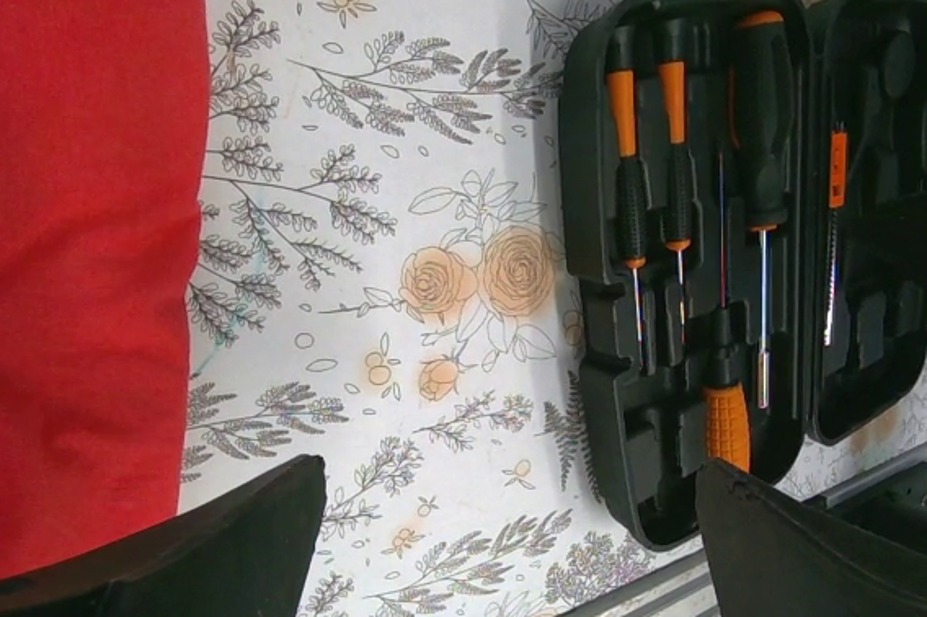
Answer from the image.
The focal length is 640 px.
With columns numbered from the right edge, is the column shift that would bring the case near [872, 51] to the centre negative or positive? positive
If the robot turned its wrist camera as little as possible so that the case near [872, 51] just slipped out of view, would it turn left or right? left
